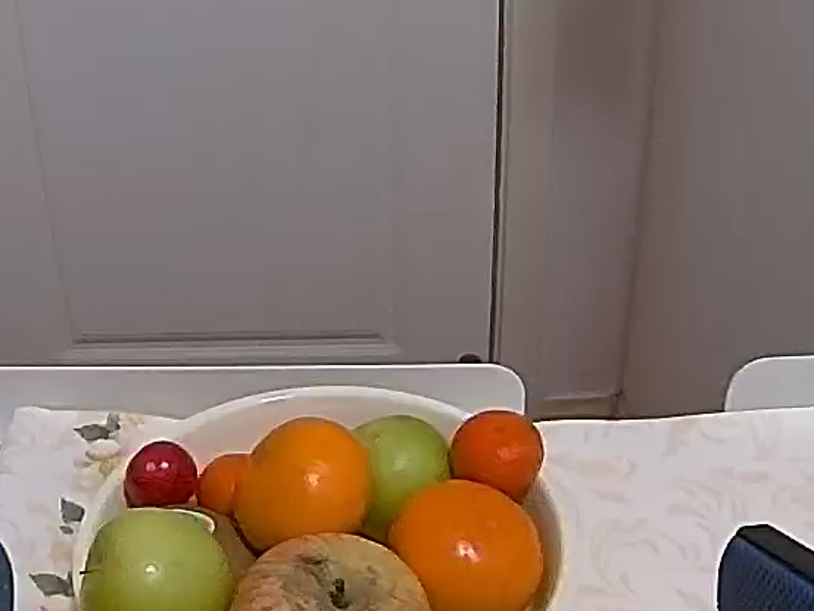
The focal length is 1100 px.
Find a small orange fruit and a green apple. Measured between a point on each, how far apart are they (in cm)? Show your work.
Small orange fruit: pixel (499, 449), depth ≈ 43.6 cm
Green apple: pixel (156, 582), depth ≈ 36.0 cm
Difference in the image plane ≈ 12.9 cm
Depth difference = 43.6 − 36.0 = 7.6 cm
Distance = √(difference in the image plane² + depth difference²) = √(12.9² + 7.6²) = 15.0 cm
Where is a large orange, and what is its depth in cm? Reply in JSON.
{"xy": [465, 552], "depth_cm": 39.5}
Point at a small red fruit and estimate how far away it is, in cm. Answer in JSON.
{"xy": [161, 471], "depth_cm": 44.2}
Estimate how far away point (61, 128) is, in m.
1.379
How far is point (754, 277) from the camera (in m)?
0.985
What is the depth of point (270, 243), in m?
1.470
